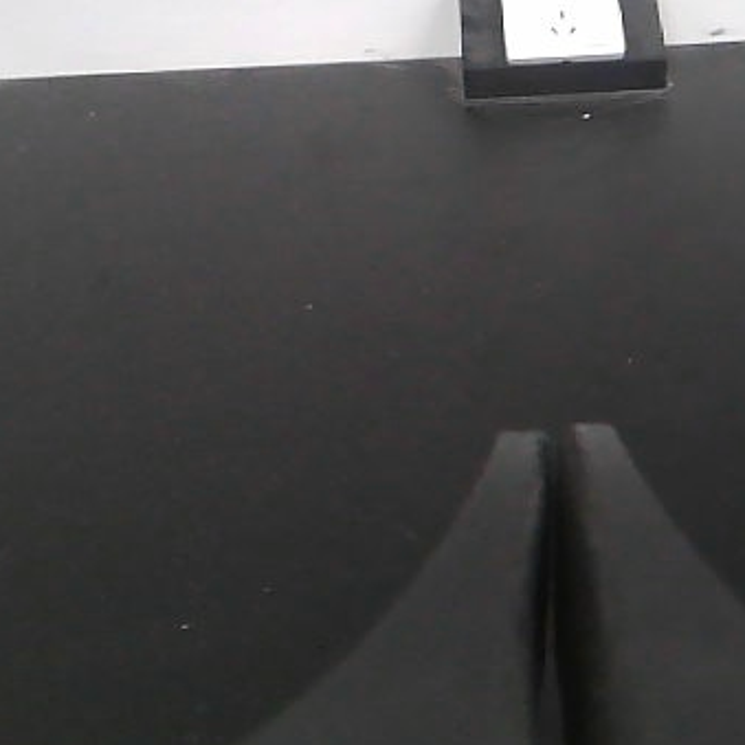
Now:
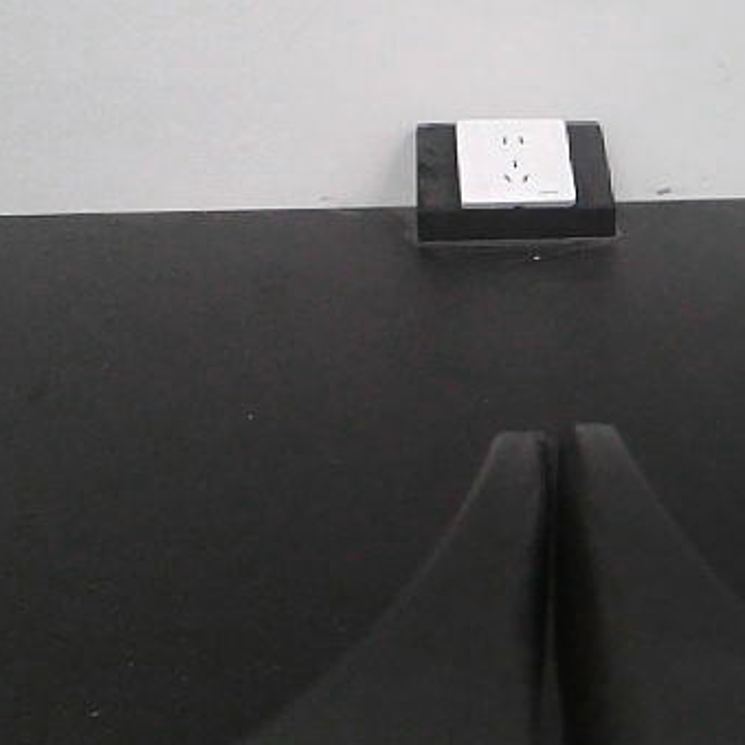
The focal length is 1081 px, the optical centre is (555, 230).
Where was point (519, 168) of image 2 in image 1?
[566, 18]
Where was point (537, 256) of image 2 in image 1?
[585, 113]
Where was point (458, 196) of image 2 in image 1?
[503, 51]
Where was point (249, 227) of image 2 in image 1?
[293, 85]
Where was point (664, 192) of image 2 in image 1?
[717, 33]
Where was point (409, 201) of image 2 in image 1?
[455, 52]
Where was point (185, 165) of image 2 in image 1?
[225, 21]
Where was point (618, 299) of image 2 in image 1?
[669, 164]
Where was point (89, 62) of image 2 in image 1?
out of view
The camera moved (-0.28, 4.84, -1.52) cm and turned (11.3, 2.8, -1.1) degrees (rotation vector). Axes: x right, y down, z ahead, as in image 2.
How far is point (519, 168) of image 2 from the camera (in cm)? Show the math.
Same point in image 1: (566, 18)
Lens distortion: small
With the camera's turn undone = (566, 18) rotated by (-11.3, -2.8, 1.1) degrees = (515, 234)
Shift in y = 234 - 168 = 66 px
Pixels from centre = 234 - 230 = 4 px
Depth = (focal length * move down - pixels from centre * move ahead) / shift = (1081 * 4.84 - 4 * (-1.52)) / 66 = (5232.04 - (-6.08)) / 66 = 5238.12 / 66 = 79.4 cm
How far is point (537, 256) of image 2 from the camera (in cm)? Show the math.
Same point in image 1: (585, 113)
Lens distortion: small
With the camera's turn undone = (585, 113) rotated by (-11.3, -2.8, 1.1) degrees = (532, 327)
Shift in y = 327 - 256 = 71 px
Pixels from centre = 327 - 230 = 97 px
Depth = (focal length * move down - pixels from centre * move ahead) / shift = (1081 * 4.84 - 97 * (-1.52)) / 71 = (5232.04 - (-147.44)) / 71 = 5379.48 / 71 = 75.8 cm
